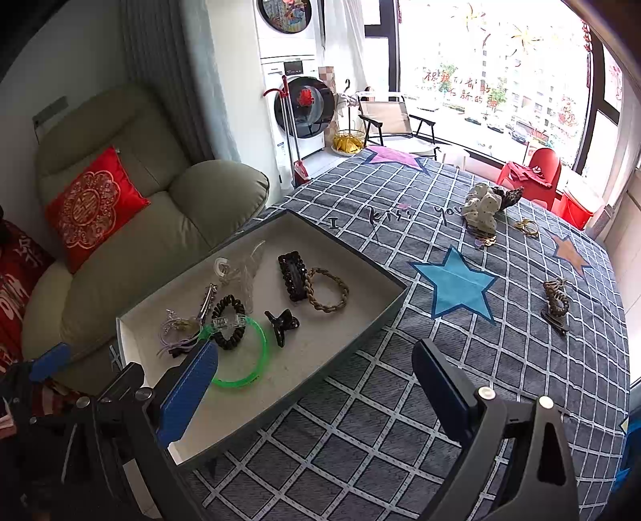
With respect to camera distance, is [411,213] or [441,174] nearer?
[411,213]

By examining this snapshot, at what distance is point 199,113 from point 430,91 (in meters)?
1.863

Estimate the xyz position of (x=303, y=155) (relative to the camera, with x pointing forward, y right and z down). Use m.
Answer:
(1.846, -0.083, -0.963)

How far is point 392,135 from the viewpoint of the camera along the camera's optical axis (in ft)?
4.888

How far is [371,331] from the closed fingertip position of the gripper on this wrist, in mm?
113

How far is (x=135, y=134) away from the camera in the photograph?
0.731 metres

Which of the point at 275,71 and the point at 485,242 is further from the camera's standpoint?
the point at 275,71

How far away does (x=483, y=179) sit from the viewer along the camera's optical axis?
47.7 cm

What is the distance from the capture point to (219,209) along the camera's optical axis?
583 mm

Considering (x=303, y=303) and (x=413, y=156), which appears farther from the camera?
(x=413, y=156)

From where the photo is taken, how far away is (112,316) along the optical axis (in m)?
0.469

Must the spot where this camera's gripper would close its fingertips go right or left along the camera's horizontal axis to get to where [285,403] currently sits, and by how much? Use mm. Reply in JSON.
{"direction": "left", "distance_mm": 24}

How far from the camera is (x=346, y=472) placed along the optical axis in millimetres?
156

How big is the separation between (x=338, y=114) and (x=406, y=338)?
1959mm

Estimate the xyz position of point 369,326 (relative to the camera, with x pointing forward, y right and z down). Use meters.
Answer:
(0.213, 0.050, 0.047)

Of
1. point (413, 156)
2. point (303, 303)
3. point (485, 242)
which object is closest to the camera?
point (303, 303)

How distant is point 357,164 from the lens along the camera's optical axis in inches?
20.66

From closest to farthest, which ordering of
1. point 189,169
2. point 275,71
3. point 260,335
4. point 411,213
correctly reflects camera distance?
point 260,335, point 411,213, point 189,169, point 275,71

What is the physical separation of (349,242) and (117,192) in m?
0.859

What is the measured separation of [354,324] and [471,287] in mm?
167

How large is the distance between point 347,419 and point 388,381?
0.175 feet

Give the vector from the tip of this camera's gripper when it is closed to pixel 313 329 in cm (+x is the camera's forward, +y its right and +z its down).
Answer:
(12.2, -0.2, 2.1)

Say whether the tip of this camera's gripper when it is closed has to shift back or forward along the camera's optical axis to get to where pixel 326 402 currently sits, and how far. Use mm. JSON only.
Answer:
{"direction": "forward", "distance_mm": 74}

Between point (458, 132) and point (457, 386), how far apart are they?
2.325 meters

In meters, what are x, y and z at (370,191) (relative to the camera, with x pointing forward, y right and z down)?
(0.435, 0.107, -0.153)

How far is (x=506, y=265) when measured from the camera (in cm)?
29.0

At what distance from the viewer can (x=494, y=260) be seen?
296 millimetres
